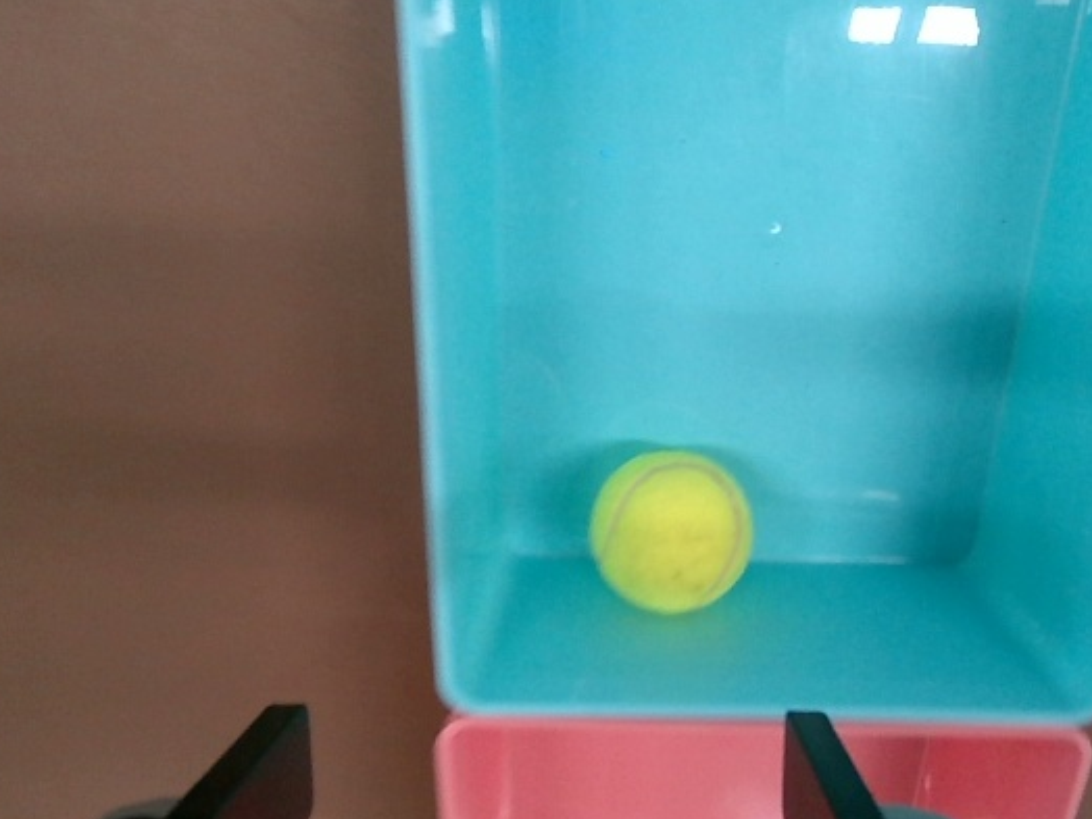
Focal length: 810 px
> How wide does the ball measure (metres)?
roughly 0.066 meters
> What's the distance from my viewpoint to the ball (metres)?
roughly 0.309 meters
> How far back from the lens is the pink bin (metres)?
roughly 0.419 meters
